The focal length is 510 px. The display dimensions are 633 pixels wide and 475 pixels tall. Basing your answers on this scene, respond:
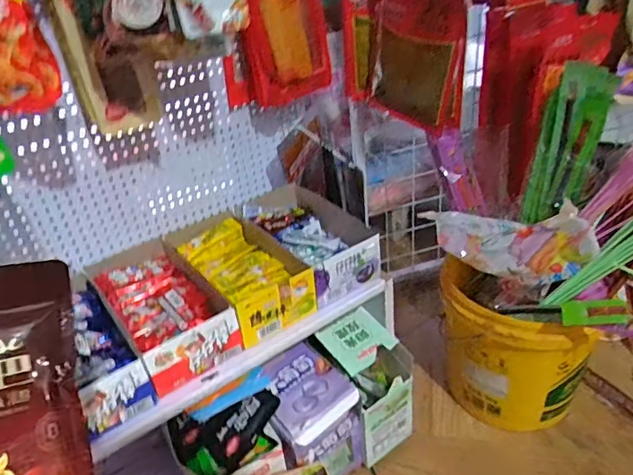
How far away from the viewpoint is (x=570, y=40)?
0.822m

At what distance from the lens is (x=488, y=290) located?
84.3 cm

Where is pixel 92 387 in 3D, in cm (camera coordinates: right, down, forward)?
(-23.9, 16.1, 54.5)

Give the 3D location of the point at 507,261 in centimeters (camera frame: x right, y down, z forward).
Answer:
(26.2, 3.3, 69.7)

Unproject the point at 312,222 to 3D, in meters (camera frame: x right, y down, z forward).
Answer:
(-0.007, -0.025, 0.858)

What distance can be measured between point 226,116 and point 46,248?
33.2 cm

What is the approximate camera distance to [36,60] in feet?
1.640

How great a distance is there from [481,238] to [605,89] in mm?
280

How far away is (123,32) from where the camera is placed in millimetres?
526

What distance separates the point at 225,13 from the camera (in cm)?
55.7

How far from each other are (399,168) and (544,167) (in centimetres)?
44.7

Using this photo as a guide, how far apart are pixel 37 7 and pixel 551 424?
0.964m

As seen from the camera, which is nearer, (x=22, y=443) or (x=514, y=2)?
(x=22, y=443)

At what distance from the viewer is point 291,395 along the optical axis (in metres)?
0.729

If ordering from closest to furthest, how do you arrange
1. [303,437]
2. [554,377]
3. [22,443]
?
[22,443]
[303,437]
[554,377]

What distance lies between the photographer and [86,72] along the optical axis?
0.604 metres

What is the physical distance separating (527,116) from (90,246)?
74.1cm

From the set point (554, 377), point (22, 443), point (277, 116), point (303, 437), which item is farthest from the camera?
point (277, 116)

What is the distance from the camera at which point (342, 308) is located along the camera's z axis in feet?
2.453

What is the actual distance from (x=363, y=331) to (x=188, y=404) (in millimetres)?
296

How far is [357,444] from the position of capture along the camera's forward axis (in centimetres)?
77.7

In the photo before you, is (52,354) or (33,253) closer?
(52,354)

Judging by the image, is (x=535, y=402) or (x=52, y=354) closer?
(x=52, y=354)
